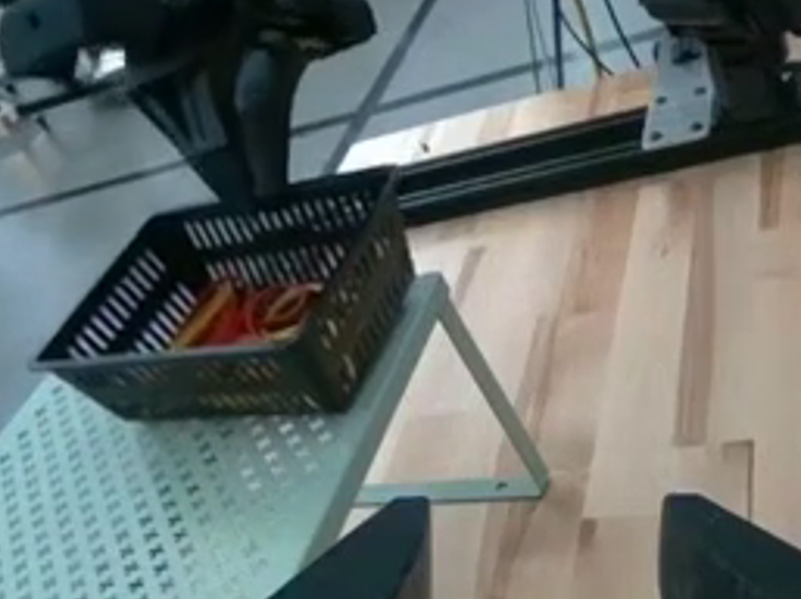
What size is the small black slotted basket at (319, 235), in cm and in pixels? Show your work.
Real size ≈ 17.2 cm
Edge pixels: (34, 359), (412, 278)
Size in pixels = sqrt((412 - 34)^2 + (359 - 278)^2) = 387 px
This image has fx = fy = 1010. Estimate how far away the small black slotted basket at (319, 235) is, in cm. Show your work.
Depth = focal length * real size / size in pixels = 1010 * 17.2 / 387 = 44.9 cm
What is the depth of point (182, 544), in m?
0.39
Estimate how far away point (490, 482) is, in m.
0.58
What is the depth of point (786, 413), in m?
0.54
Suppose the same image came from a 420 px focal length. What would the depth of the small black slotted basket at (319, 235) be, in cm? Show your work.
Depth = focal length * real size / size in pixels = 420 * 17.2 / 387 = 18.7 cm
